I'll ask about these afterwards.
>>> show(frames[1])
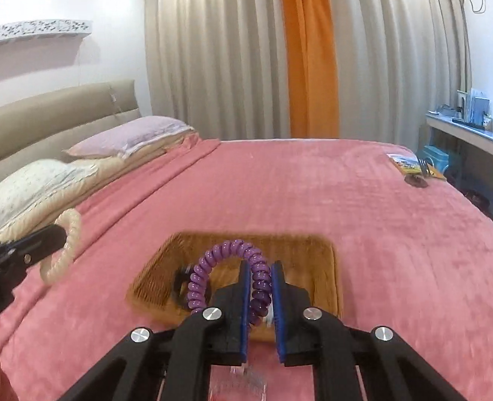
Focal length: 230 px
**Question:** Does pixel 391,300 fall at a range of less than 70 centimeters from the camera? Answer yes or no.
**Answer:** yes

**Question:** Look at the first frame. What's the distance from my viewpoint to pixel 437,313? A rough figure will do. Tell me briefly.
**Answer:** The depth at pixel 437,313 is 23 centimeters.

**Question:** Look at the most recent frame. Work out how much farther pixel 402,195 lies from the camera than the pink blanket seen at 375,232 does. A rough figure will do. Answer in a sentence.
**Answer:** Pixel 402,195 is farther from the camera than the pink blanket seen at 375,232 by 14 centimeters.

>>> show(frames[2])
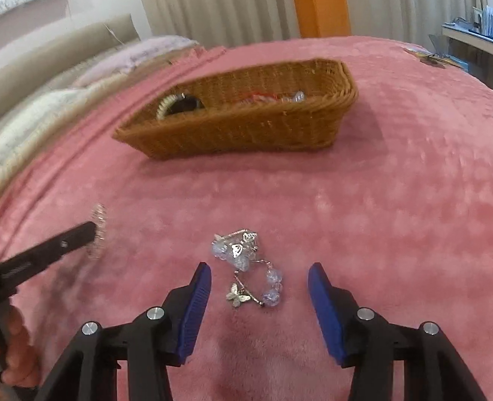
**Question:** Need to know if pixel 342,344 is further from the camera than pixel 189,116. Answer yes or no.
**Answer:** no

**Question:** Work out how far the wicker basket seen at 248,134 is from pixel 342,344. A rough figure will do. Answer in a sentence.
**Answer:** Going straight from the wicker basket seen at 248,134 to pixel 342,344 covers 19 centimeters.

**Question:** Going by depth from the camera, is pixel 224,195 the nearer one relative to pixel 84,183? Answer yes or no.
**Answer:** yes

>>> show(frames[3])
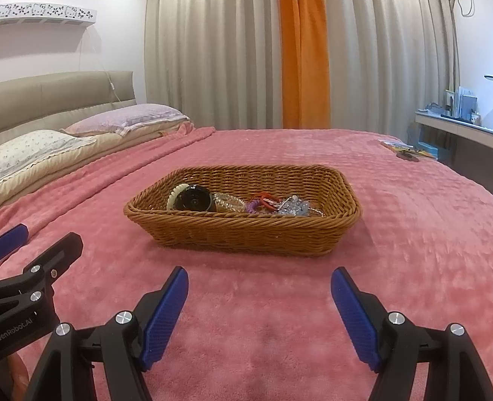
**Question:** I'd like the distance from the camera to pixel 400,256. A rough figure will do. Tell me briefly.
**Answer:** Pixel 400,256 appears at a camera distance of 23 centimeters.

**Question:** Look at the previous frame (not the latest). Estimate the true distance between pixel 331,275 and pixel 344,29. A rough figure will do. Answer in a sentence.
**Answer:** Measured point to point, pixel 331,275 and pixel 344,29 are 203 centimeters apart.

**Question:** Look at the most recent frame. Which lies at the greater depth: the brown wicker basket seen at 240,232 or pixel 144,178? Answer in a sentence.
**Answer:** Comparing how far the brown wicker basket seen at 240,232 and pixel 144,178 are from the camera, the farther is pixel 144,178.

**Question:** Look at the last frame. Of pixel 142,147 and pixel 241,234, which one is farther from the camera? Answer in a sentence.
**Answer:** Between pixel 241,234 and pixel 142,147, the one lying at greater depth is pixel 142,147.

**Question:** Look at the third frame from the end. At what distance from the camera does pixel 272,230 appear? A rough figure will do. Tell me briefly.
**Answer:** Measured from the camera, pixel 272,230 is 50 centimeters away.

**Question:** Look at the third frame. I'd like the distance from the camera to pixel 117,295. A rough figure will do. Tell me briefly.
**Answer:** The camera sees pixel 117,295 at a depth of 21 centimeters.

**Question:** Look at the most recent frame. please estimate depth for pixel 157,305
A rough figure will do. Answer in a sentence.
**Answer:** Seen from the camera, pixel 157,305 lies at a depth of 8 centimeters.

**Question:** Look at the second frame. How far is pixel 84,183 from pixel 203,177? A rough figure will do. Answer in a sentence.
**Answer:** A string stretched from pixel 84,183 to pixel 203,177 would measure 25 centimeters.

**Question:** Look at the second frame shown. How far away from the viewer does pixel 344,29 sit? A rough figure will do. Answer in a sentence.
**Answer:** From where the picture was taken, pixel 344,29 is about 137 centimeters away.

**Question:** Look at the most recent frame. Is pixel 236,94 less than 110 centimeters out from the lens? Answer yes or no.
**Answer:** no

